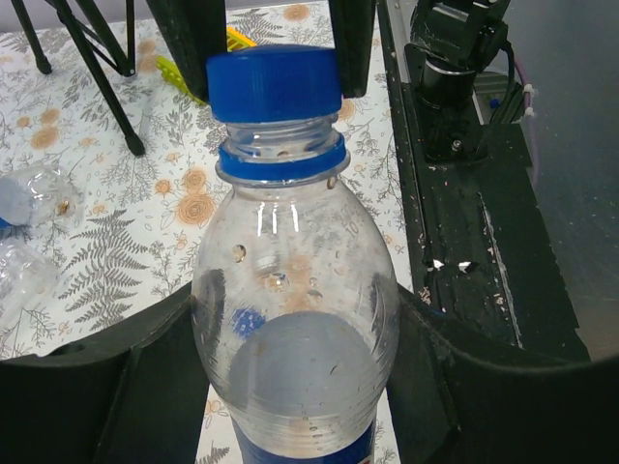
1. If the bottle at pixel x=37, y=195's image x-coordinate (increasing rightward) were mistakenly reported using the blue cap at pixel x=265, y=82's, would the value be too small or too large?
too large
2. To make the blue cap at pixel x=265, y=82 bump the bottle at pixel x=37, y=195 by a sideways shove, should the shove go leftward or rightward, as the camera sees it?
leftward
